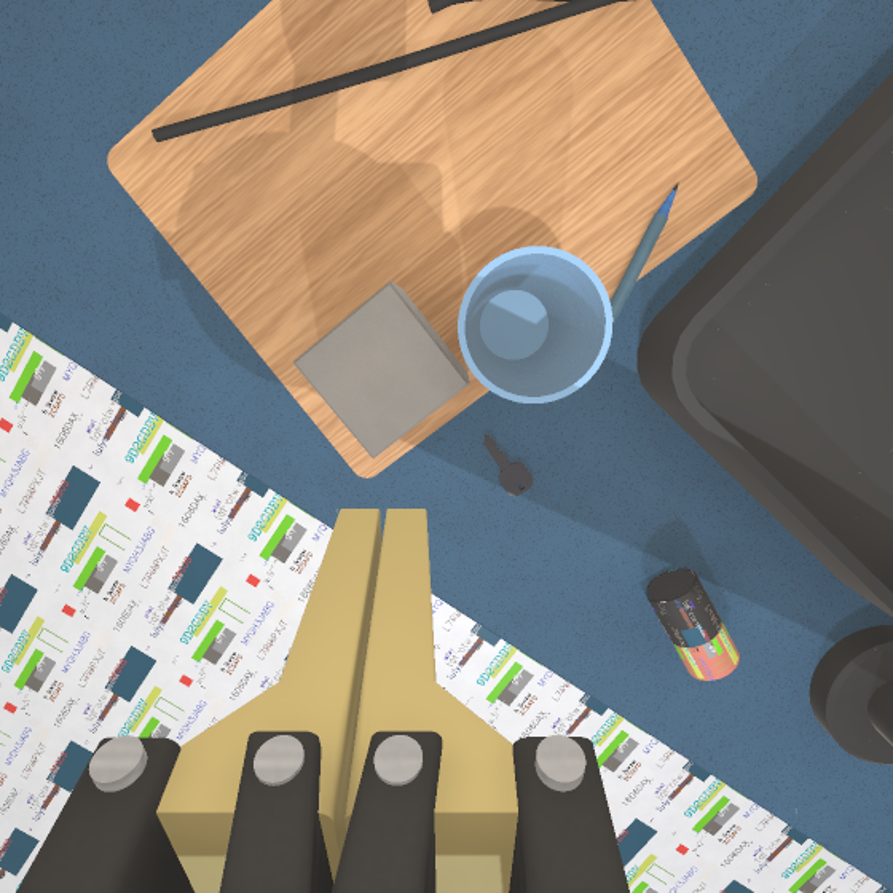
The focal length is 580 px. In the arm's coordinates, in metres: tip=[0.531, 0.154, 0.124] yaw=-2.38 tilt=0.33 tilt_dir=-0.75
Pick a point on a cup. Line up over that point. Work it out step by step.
Cup: at (535, 324)
Where the gripper would land: (434, 402)
Offset right in the picture ≈ 0.057 m
Offset up in the picture ≈ 0.038 m
Picture right, in the arm's axes = (cos(yaw), sin(yaw)) = (cos(-2.38), sin(-2.38)) = (-0.724, -0.690)
Picture up, in the arm's axes = (-sin(yaw), cos(yaw)) = (0.690, -0.724)
Move = offset right · picture right + offset up · picture up = 0.057 · (-0.724, -0.690) + 0.038 · (0.690, -0.724) = (-0.015, -0.067) m
Target = tip + move = (0.531, 0.154) + (-0.015, -0.067) = (0.516, 0.087) m
Length of the move = √((-0.015)² + (-0.067)²) = 0.069 m
Lined up before the move (within 0.02 m)? 0.069 ≥ 0.02, so no
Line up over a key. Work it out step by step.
Key: at (509, 471)
Where the gripper would land: (434, 402)
Offset right in the picture ≈ 0.044 m
Offset up in the picture ≈ -0.051 m
Picture right, in the arm's axes = (cos(yaw), sin(yaw)) = (cos(-2.38), sin(-2.38)) = (-0.724, -0.690)
Picture up, in the arm's axes = (-sin(yaw), cos(yaw)) = (0.690, -0.724)
Move = offset right · picture right + offset up · picture up = 0.044 · (-0.724, -0.690) + (-0.051) · (0.690, -0.724) = (-0.067, 0.007) m
Target = tip + move = (0.531, 0.154) + (-0.067, 0.007) = (0.464, 0.161) m
Length of the move = √((-0.067)² + 0.007²) = 0.067 m
Lined up before the move (within 0.02 m)? 0.067 ≥ 0.02, so no
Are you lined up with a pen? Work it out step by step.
Pen: at (641, 255)
Where the gripper would land: (434, 402)
Offset right in the picture ≈ 0.115 m
Offset up in the picture ≈ 0.076 m
Picture right, in the arm's axes = (cos(yaw), sin(yaw)) = (cos(-2.38), sin(-2.38)) = (-0.724, -0.690)
Picture up, in the arm's axes = (-sin(yaw), cos(yaw)) = (0.690, -0.724)
Move = offset right · picture right + offset up · picture up = 0.115 · (-0.724, -0.690) + 0.076 · (0.690, -0.724) = (-0.031, -0.134) m
Target = tip + move = (0.531, 0.154) + (-0.031, -0.134) = (0.500, 0.020) m
Length of the move = √((-0.031)² + (-0.134)²) = 0.138 m
Lined up (within 0.02 m)? 0.138 ≥ 0.02, so no
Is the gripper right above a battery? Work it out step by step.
Battery: at (692, 624)
Where the gripper would land: (434, 402)
Offset right in the picture ≈ 0.153 m
Offset up in the picture ≈ -0.136 m
Picture right, in the arm's axes = (cos(yaw), sin(yaw)) = (cos(-2.38), sin(-2.38)) = (-0.724, -0.690)
Picture up, in the arm's axes = (-sin(yaw), cos(yaw)) = (0.690, -0.724)
Move = offset right · picture right + offset up · picture up = 0.153 · (-0.724, -0.690) + (-0.136) · (0.690, -0.724) = (-0.205, -0.007) m
Target = tip + move = (0.531, 0.154) + (-0.205, -0.007) = (0.326, 0.147) m
Length of the move = √((-0.205)² + (-0.007)²) = 0.205 m
Lined up (within 0.02 m)? 0.205 ≥ 0.02, so no
